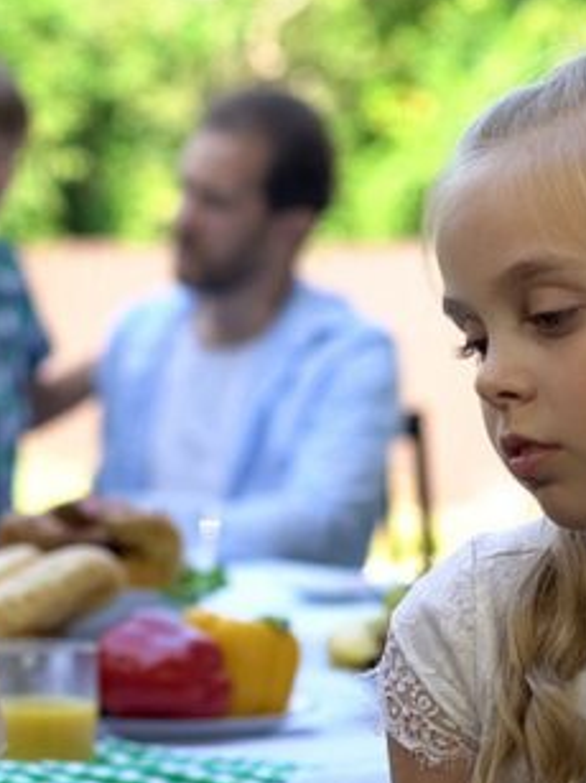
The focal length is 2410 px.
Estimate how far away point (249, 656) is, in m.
2.666
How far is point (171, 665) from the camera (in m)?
2.633
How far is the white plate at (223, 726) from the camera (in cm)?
260.7
